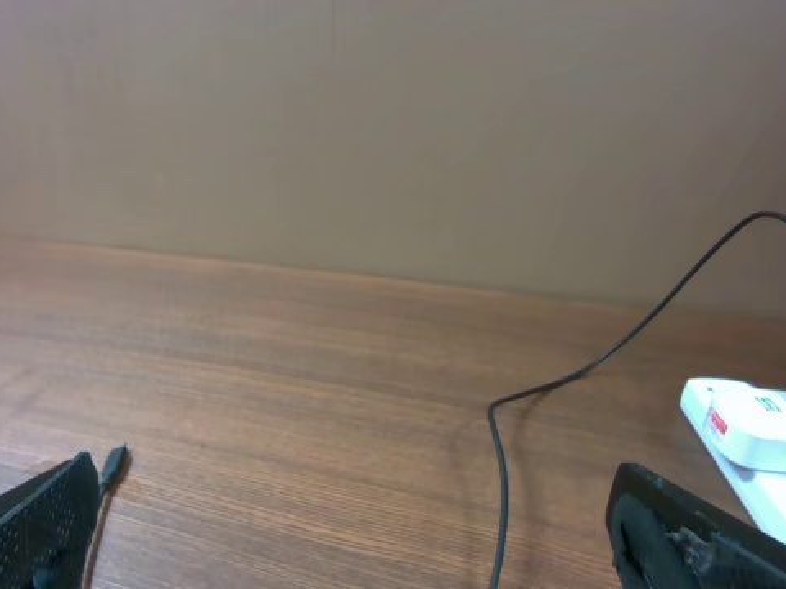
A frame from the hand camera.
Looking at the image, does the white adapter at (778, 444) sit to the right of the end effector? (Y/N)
Y
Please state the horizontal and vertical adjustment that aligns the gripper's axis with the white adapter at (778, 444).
24.6 cm to the right; 13.6 cm down
